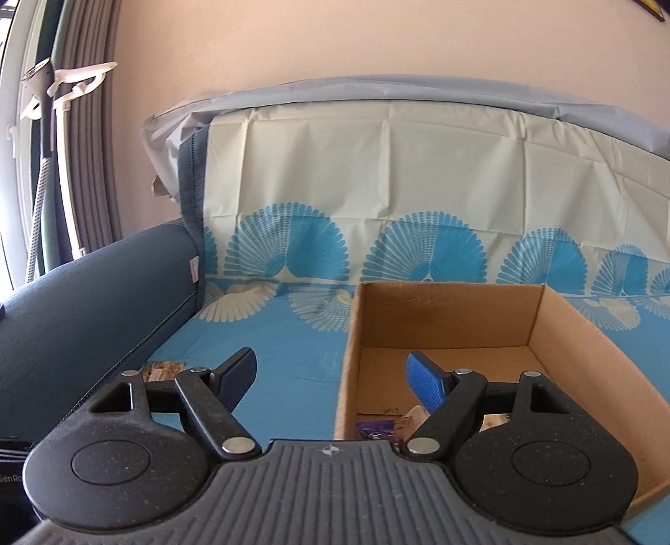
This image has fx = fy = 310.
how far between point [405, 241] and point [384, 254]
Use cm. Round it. ~5 cm.
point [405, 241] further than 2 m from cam No.
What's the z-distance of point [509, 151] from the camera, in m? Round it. ~0.57 m.
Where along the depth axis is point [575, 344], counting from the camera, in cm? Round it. ~29 cm.
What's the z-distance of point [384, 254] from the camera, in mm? ~626 mm.
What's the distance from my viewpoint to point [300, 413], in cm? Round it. ~36 cm.
